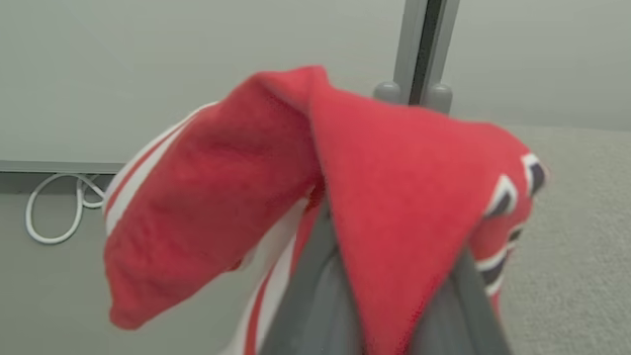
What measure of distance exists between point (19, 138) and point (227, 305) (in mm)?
386

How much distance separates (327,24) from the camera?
65.6cm

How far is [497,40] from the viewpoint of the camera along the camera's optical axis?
0.668m

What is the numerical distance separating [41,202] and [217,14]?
0.433 metres

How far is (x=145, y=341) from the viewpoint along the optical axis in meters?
0.664

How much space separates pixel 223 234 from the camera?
12.4cm

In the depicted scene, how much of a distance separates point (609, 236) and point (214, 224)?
0.280 m

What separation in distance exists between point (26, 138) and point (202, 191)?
0.758 metres

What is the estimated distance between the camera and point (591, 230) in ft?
1.012

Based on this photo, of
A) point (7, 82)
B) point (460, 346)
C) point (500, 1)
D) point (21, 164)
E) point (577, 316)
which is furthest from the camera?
point (21, 164)

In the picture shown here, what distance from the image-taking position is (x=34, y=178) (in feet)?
2.903

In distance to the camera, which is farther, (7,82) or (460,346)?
(7,82)

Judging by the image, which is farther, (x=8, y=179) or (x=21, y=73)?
(x=8, y=179)

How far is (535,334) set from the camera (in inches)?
10.06

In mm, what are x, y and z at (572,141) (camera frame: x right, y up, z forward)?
(226, 30, 410)

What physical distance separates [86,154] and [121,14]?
23.8cm

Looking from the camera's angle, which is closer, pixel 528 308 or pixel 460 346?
pixel 460 346

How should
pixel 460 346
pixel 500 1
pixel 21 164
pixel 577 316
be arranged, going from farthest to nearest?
pixel 21 164 > pixel 500 1 > pixel 577 316 > pixel 460 346

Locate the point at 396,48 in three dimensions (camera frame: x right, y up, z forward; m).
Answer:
(0.113, 0.182, 0.678)

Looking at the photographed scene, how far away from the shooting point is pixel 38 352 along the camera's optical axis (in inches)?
25.62

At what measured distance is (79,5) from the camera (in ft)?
2.107

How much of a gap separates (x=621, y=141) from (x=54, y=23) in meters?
0.672

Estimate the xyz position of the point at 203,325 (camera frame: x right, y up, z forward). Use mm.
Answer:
(-140, -186, 686)
